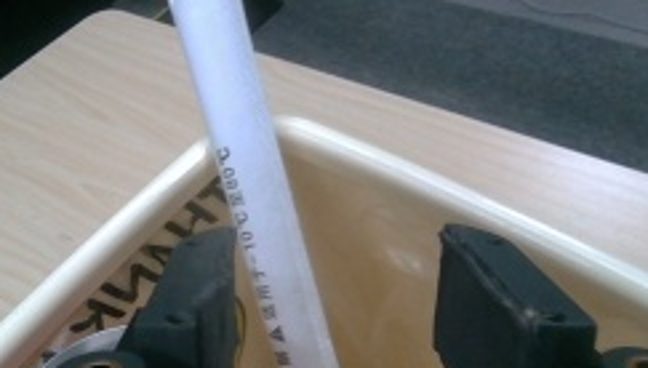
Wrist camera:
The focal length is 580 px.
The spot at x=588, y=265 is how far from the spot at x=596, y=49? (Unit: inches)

57.3 inches

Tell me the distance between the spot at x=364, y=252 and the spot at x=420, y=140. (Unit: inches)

8.1 inches

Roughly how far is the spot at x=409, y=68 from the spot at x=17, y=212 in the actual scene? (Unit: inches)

46.8 inches

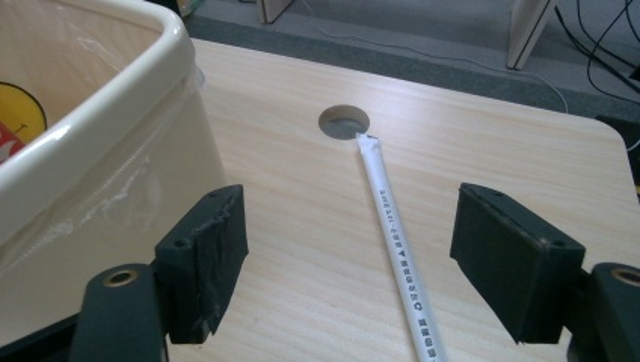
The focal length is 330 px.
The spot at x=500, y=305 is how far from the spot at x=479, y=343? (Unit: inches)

6.1 inches

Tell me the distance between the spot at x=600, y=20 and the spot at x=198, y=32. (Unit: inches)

79.1 inches

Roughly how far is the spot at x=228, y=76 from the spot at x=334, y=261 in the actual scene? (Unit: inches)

9.8 inches

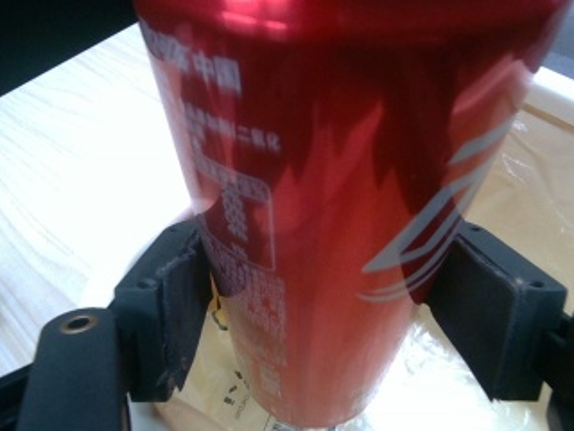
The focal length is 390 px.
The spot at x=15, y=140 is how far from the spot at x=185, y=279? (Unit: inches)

13.3 inches

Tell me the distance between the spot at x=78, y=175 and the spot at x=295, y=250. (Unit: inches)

11.8 inches

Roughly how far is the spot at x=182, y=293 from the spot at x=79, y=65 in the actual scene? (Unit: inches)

15.7 inches

